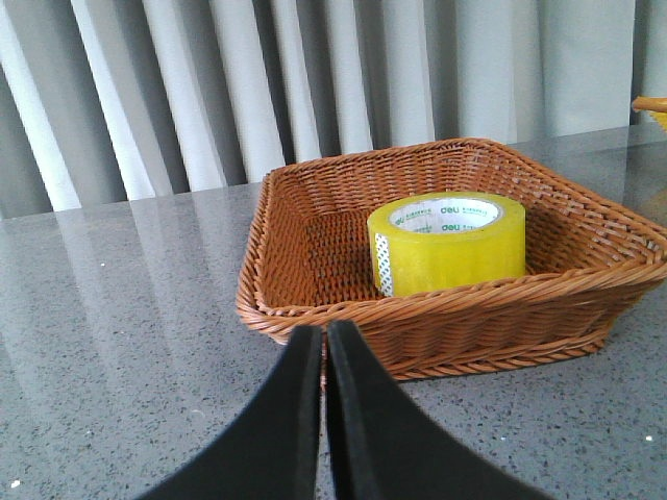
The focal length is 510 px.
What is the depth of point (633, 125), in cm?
76.6
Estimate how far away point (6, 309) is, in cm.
46.3
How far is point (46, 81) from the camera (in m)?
0.704
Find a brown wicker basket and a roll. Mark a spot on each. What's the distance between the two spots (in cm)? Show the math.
Brown wicker basket: pixel (596, 254), depth: about 32.8 cm
Roll: pixel (452, 239), depth: about 32.3 cm
Difference in the image plane: about 9.3 cm
Depth difference = 32.8 - 32.3 = 0.5 cm
Distance = sqrt(difference in the image plane^2 + depth difference^2) = sqrt(9.3^2 + 0.5^2) = 9.3 cm
